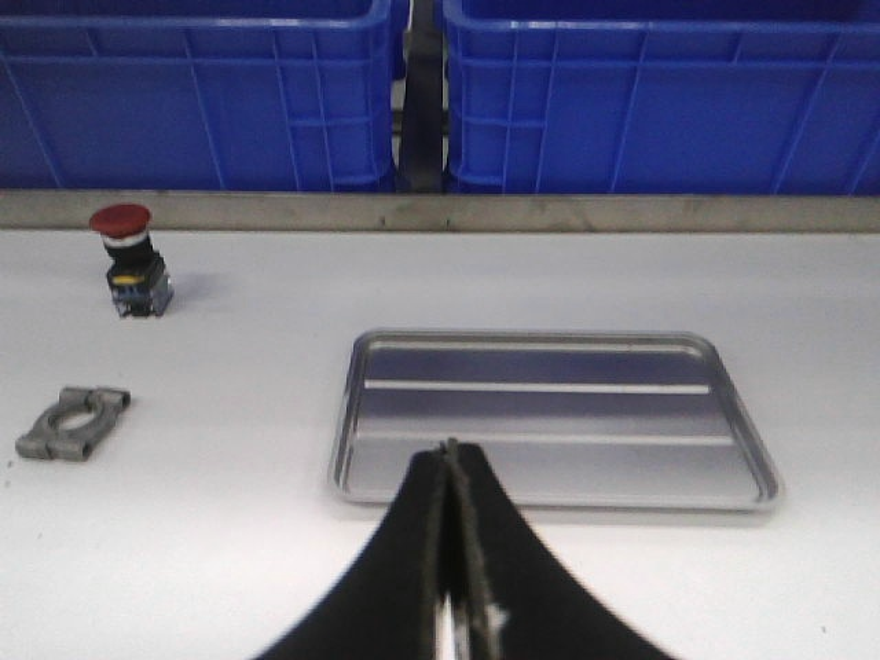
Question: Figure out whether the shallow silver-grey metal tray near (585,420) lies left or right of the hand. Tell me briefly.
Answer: To reach the shallow silver-grey metal tray near (585,420), the hand has to go right.

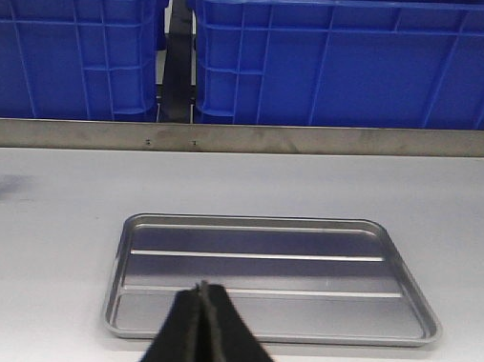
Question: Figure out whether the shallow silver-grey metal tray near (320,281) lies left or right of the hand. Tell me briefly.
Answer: To reach the shallow silver-grey metal tray near (320,281), the hand has to go right.

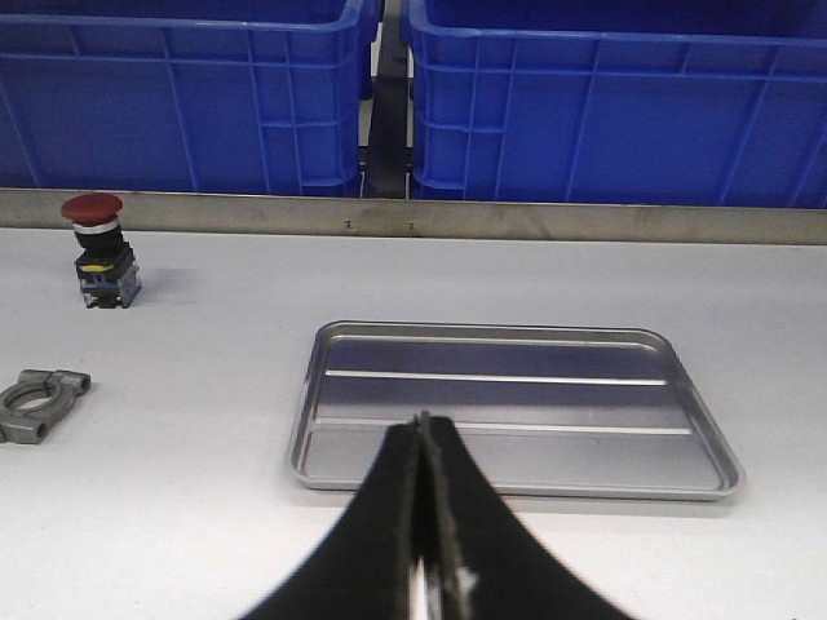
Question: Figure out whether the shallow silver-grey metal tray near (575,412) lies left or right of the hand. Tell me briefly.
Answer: To reach the shallow silver-grey metal tray near (575,412), the hand has to go right.

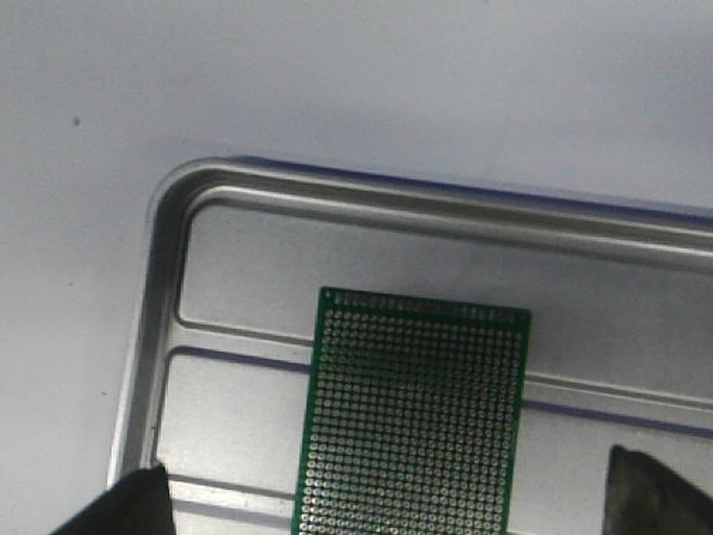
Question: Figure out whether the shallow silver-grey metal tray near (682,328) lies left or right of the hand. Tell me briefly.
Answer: To reach the shallow silver-grey metal tray near (682,328), the hand has to go right.

